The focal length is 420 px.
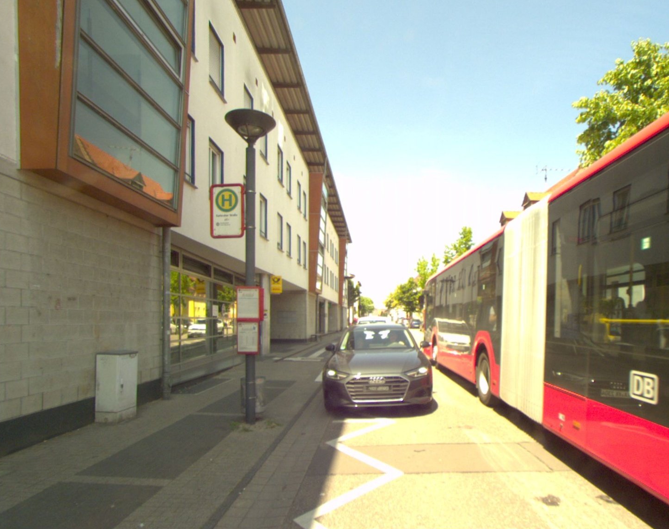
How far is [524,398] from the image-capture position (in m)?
4.90

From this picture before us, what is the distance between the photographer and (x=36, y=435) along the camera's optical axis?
16.5 feet

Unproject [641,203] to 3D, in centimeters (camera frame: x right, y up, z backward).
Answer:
(225, 45, -296)

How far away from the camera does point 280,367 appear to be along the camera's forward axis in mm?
12611

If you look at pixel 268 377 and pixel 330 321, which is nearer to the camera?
pixel 268 377

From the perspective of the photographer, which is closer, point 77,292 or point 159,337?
point 77,292

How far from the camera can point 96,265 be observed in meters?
6.35

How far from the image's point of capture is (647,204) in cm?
342

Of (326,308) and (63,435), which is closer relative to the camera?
(63,435)

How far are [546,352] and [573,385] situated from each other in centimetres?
70

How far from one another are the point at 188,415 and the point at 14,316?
306cm

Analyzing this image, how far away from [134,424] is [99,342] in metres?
1.36

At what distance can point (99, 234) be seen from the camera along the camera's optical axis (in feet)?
21.2

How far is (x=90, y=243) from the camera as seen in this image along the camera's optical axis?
20.7 ft

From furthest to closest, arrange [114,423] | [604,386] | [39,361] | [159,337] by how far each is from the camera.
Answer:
[159,337] > [114,423] > [39,361] > [604,386]

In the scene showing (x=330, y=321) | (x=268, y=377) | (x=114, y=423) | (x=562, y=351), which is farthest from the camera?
(x=330, y=321)

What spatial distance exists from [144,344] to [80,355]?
1583mm

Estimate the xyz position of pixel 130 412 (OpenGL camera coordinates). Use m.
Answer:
(-2.97, -2.21, -6.29)

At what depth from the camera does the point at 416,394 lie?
620 cm

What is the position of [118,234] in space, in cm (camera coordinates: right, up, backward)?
(-327, 41, -693)

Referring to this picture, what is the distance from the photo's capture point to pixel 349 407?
19.7 ft

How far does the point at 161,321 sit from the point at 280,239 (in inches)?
423

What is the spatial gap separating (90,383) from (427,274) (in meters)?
40.7
